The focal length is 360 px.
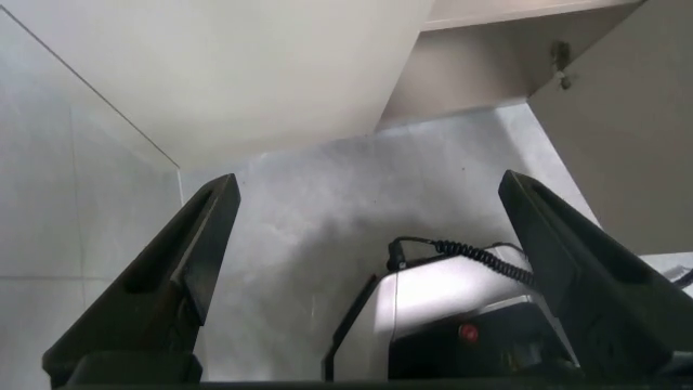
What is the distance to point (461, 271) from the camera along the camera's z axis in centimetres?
57.5

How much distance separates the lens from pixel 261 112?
54.1 cm

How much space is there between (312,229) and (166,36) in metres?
0.537

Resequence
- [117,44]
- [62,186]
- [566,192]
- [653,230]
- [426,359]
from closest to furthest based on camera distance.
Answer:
[117,44]
[62,186]
[426,359]
[653,230]
[566,192]

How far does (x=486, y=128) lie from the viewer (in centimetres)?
92.9

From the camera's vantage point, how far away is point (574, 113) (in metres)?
0.716

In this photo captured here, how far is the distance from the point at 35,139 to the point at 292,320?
1.831ft

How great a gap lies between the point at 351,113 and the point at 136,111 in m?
0.332

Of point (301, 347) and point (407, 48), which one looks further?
point (301, 347)

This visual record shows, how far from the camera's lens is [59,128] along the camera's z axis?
0.411 metres

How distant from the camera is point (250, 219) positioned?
80.7cm

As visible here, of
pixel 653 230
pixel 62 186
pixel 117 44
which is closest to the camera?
pixel 117 44

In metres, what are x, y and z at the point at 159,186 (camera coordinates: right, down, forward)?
(-0.360, -0.023, 0.681)

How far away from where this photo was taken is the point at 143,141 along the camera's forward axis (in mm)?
545

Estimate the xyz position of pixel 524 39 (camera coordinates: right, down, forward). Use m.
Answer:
(0.415, -0.368, 0.807)

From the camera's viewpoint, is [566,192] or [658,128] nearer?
[658,128]

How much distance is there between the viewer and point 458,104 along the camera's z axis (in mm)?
770

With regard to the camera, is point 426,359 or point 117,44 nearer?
point 117,44

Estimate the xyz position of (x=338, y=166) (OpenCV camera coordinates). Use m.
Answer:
(-0.016, -0.079, 0.858)

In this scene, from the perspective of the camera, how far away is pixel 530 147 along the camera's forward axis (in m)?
0.930

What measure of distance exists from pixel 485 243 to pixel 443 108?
13.50 inches

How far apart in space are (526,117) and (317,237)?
2.137 ft

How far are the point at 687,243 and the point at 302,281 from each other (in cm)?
72.8
